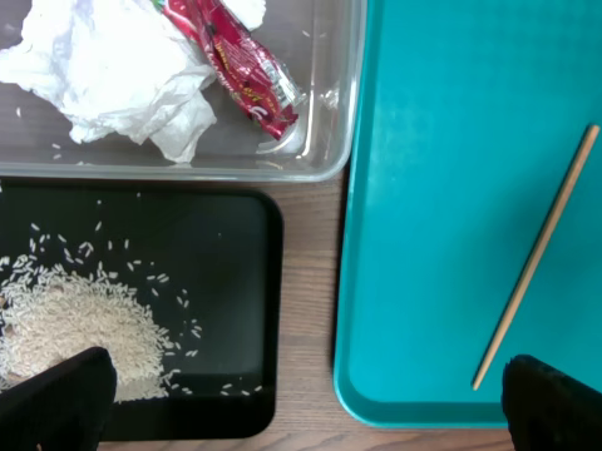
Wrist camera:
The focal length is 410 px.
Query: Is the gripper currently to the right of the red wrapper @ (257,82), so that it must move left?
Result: Yes
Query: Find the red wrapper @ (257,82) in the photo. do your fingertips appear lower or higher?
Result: Lower
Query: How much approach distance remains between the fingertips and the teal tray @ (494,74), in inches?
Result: Around 10.4 inches
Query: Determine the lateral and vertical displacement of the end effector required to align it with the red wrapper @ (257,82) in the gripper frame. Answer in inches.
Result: 1.4 inches left; 1.6 inches up
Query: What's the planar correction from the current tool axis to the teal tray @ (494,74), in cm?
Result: 14.3 centimeters right; 4.0 centimeters up
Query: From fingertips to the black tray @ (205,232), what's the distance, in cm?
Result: Around 23.2 centimeters
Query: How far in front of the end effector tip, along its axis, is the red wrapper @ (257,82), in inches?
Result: Around 8.3 inches
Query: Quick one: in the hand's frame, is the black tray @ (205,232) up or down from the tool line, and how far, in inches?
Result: 2.7 inches down
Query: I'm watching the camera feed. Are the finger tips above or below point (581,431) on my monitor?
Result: Above
